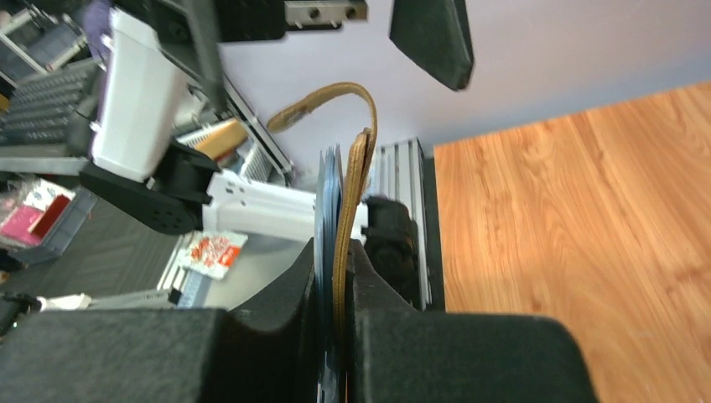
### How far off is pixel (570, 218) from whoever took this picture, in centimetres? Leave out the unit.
51.0

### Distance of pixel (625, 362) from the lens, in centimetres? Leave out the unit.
38.4

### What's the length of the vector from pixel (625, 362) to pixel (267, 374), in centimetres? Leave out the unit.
47.8

